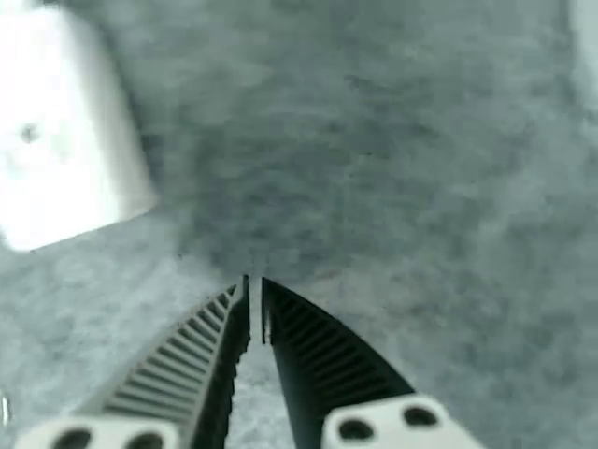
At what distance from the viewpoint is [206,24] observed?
0.105 m

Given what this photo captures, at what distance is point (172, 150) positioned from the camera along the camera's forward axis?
114mm

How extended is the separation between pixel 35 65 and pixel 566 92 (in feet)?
0.412

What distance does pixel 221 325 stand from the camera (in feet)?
0.335

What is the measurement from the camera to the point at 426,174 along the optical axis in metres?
0.114

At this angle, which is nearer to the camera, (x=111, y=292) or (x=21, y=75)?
(x=21, y=75)

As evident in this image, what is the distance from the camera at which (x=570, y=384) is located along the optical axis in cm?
13.2

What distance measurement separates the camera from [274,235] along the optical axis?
0.393ft

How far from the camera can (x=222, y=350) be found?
0.095m

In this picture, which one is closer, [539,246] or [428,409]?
[428,409]

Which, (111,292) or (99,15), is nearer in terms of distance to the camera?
(99,15)

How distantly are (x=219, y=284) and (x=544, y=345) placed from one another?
0.328ft

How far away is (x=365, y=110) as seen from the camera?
0.110m

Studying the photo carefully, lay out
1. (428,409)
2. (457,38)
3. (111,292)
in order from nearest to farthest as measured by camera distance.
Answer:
(428,409) < (457,38) < (111,292)

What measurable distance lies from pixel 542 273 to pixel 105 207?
118mm

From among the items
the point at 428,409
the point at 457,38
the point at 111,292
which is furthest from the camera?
the point at 111,292

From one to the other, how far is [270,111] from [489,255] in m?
0.073

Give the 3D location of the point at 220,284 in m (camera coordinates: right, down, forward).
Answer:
(-0.023, 0.017, 0.125)

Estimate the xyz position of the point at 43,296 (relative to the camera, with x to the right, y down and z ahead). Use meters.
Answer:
(-0.076, 0.021, 0.127)

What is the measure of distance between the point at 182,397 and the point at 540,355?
108 mm

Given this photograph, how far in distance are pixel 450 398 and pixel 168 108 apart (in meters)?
0.121

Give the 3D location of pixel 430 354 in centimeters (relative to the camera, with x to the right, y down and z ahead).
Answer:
(4.1, 3.9, 13.0)

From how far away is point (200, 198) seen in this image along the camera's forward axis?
117mm
